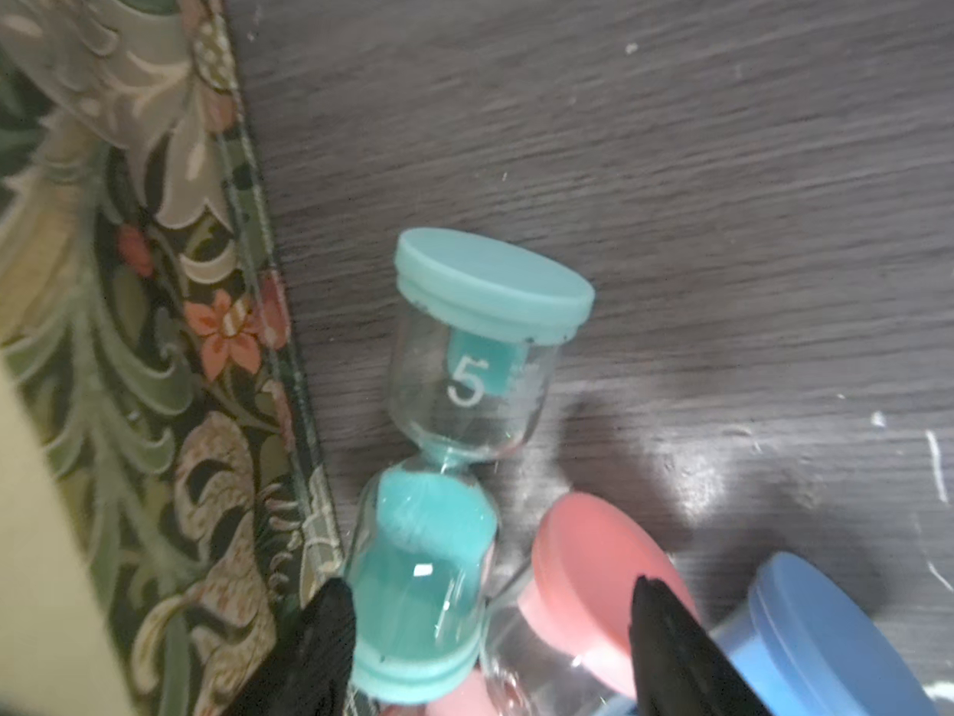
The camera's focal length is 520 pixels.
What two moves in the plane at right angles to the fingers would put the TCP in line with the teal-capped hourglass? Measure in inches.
left 0.2 inches / up 1.7 inches
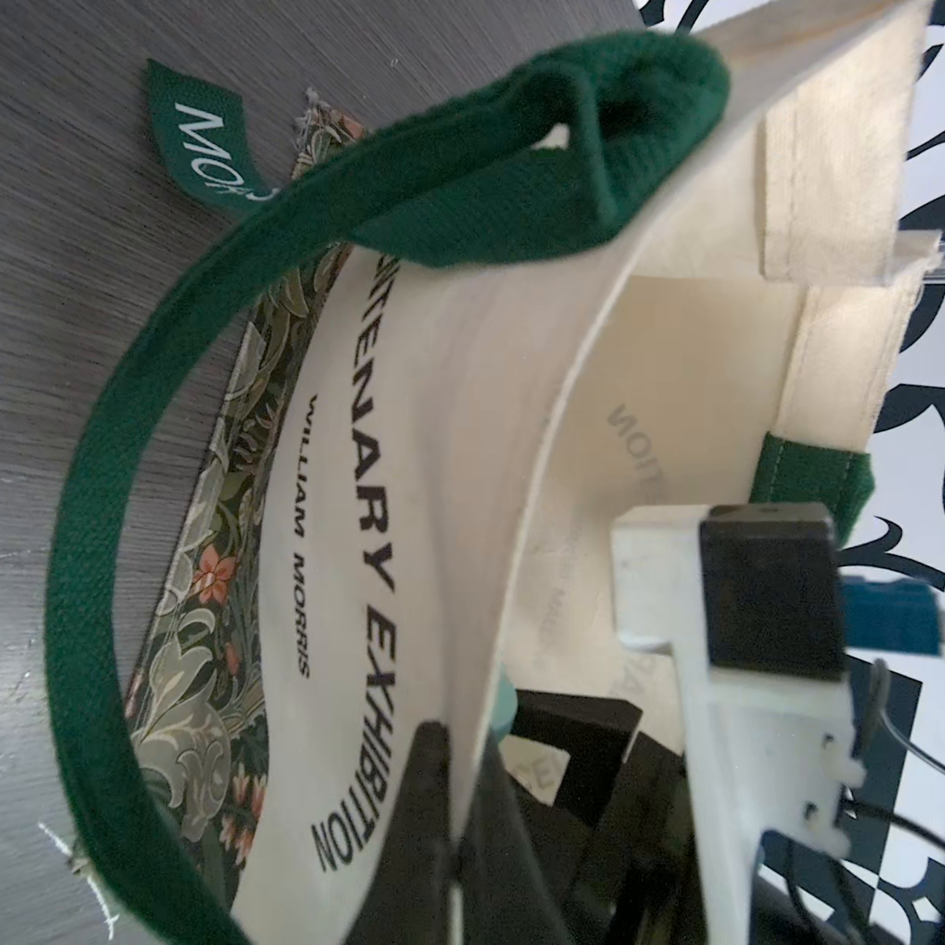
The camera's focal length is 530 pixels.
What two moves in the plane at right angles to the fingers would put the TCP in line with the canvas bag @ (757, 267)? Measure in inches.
right 3.9 inches / up 2.5 inches
